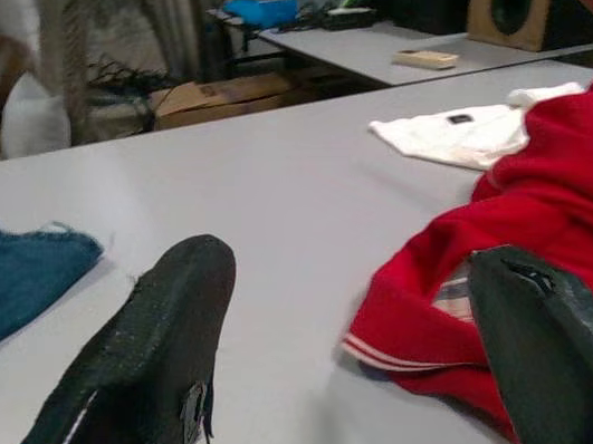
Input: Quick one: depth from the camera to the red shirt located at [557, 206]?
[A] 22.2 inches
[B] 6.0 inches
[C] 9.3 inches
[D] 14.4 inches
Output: [C]
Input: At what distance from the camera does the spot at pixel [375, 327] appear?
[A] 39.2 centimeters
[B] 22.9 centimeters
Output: [B]
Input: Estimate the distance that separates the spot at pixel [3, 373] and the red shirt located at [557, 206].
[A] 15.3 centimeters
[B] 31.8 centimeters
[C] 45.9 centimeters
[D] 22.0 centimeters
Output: [B]
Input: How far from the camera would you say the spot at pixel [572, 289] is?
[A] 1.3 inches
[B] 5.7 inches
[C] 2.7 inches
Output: [C]
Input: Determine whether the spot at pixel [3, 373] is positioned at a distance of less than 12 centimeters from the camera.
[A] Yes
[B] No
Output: [B]
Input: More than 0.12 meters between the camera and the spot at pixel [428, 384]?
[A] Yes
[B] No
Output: [A]
